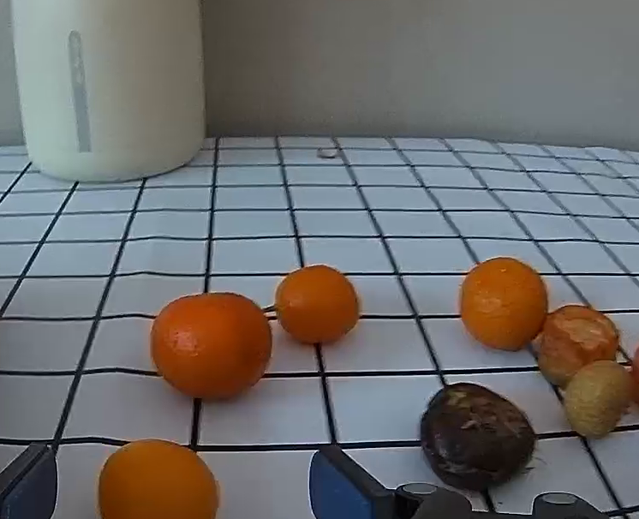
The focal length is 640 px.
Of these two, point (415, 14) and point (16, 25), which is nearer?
point (16, 25)

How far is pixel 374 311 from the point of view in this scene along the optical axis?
0.291 metres

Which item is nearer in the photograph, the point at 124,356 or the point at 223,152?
the point at 124,356

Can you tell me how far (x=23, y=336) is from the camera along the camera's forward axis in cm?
25.4

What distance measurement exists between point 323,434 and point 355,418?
0.60 inches

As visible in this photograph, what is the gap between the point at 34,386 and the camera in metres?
0.225

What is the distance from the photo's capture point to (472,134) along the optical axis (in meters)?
0.565

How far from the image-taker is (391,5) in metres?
0.509

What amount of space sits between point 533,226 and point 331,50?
233 mm

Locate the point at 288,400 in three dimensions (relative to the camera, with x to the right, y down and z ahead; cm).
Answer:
(-1.1, 5.1, 23.1)

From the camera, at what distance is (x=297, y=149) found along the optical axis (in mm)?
494

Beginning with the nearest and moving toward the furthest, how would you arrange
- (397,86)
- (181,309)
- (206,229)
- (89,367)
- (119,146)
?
(181,309)
(89,367)
(206,229)
(119,146)
(397,86)

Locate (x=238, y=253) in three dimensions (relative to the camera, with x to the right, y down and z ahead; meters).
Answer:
(-0.042, -0.003, 0.333)

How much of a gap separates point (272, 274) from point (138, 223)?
9.9 centimetres

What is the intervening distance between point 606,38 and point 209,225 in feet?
1.400

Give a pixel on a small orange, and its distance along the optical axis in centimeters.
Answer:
(157, 498), 15.4 centimeters

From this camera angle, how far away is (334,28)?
0.511 m

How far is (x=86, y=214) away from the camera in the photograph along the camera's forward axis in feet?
1.218
